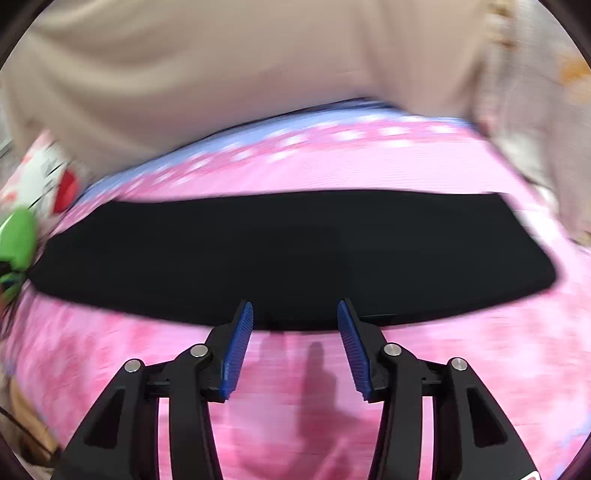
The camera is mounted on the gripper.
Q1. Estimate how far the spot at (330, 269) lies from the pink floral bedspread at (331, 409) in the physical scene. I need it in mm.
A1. Approximately 102 millimetres.

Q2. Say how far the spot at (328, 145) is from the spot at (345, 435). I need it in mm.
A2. Approximately 372 millimetres.

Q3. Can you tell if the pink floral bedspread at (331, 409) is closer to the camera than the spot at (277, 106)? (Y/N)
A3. Y.

